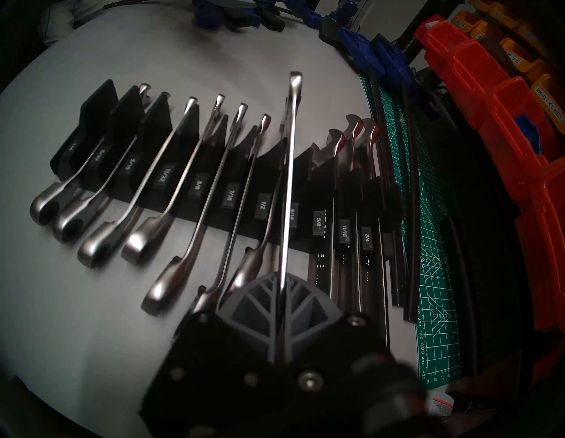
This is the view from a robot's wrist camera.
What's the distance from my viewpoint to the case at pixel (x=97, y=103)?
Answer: The camera is 9.9 centimetres from the case at pixel (x=97, y=103).
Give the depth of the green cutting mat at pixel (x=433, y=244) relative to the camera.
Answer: The camera is 20.0 centimetres from the green cutting mat at pixel (x=433, y=244).
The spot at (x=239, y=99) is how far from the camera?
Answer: It's about 19.4 centimetres away.
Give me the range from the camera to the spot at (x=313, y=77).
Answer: Roughly 26.7 centimetres.
